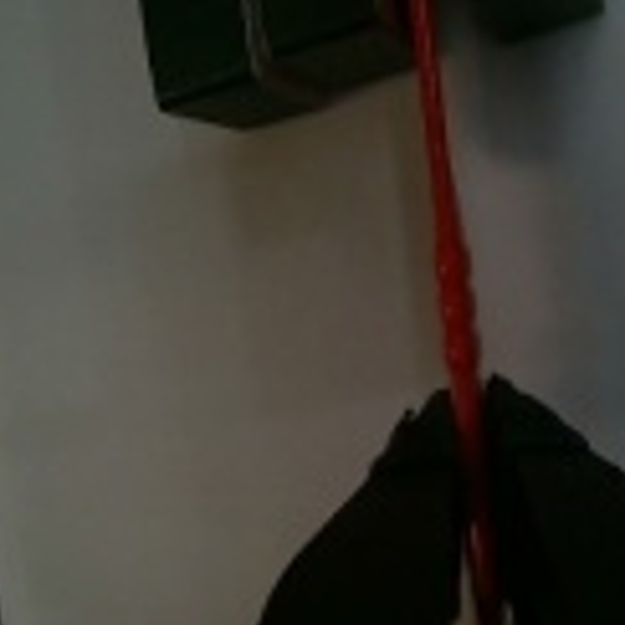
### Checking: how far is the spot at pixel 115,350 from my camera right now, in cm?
19.7

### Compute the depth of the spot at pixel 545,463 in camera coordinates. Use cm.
10.4

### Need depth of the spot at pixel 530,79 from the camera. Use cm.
15.5

